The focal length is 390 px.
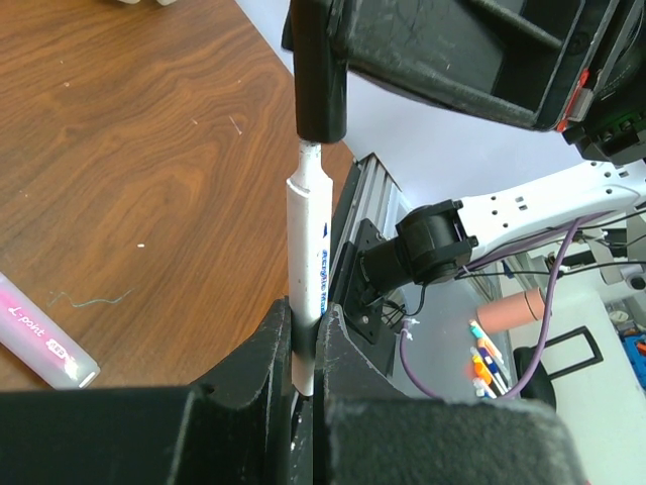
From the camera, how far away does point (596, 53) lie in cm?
12.6

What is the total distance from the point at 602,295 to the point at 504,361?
7.275 feet

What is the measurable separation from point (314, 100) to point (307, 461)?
1.090ft

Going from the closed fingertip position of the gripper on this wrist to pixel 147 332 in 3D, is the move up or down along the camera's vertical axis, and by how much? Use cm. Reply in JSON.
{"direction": "down", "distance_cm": 3.7}

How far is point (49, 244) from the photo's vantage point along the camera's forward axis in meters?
0.249

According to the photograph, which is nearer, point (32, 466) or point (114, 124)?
point (32, 466)

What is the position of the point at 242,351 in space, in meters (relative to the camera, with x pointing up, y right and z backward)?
(-0.025, -0.021, -0.095)

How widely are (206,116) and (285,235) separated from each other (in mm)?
154

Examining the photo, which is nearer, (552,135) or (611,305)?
(552,135)

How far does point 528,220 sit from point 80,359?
42.9cm

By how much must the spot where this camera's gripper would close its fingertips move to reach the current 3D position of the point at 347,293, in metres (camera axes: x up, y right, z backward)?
(-0.033, 0.030, -0.330)

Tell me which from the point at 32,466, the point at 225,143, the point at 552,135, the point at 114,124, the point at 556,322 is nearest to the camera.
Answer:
the point at 32,466

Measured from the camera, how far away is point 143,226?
308 mm

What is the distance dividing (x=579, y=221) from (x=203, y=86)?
17.71 inches

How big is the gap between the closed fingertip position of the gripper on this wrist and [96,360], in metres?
0.174

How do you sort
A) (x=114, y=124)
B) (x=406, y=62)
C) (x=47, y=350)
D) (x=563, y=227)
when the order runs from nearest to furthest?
(x=406, y=62) → (x=47, y=350) → (x=114, y=124) → (x=563, y=227)

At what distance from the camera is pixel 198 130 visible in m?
0.403

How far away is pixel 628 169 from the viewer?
40.9 centimetres

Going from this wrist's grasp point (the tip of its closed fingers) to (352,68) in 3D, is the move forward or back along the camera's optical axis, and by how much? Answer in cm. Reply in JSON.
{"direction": "back", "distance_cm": 6.0}

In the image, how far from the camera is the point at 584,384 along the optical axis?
2139mm

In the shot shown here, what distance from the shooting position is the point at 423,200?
79.8cm

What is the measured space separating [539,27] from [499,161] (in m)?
0.649

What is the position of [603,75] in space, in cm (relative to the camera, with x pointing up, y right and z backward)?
(5.6, 9.1, -12.9)

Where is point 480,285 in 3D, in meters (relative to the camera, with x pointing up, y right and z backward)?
(-0.098, 0.375, -0.971)

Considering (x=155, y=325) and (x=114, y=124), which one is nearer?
(x=155, y=325)

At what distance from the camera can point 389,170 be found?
771 millimetres

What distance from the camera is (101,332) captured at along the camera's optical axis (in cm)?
25.3
